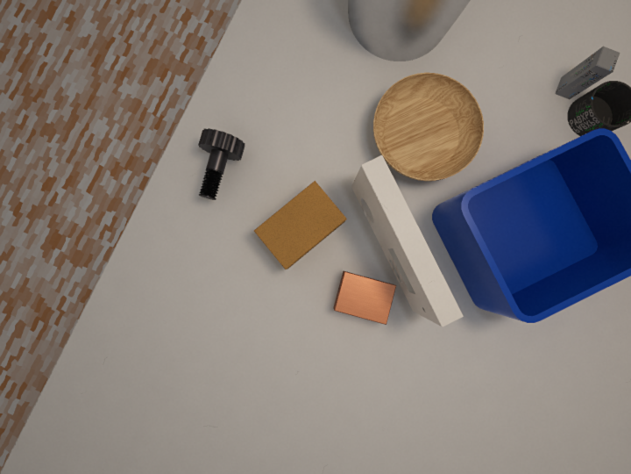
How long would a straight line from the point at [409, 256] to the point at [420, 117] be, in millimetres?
187 mm

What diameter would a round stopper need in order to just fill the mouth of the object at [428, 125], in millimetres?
118 mm

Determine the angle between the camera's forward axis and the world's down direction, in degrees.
4°

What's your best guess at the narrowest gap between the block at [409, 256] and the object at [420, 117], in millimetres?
20 mm

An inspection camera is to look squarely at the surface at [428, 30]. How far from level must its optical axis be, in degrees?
4°

